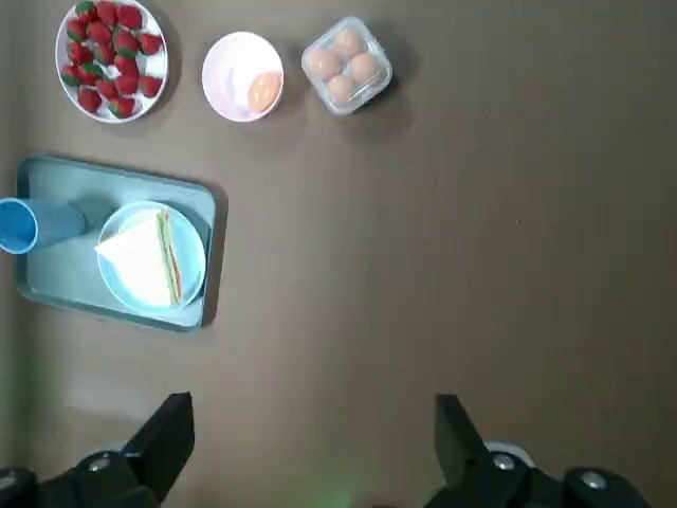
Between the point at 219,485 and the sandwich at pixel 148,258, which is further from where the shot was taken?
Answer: point at 219,485
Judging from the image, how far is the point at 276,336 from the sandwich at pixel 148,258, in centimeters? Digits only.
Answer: 23
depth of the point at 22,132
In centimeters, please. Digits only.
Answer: 67
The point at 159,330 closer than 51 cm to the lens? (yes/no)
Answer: no
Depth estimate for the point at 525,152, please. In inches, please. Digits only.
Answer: 23
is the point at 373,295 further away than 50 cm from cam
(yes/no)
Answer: yes
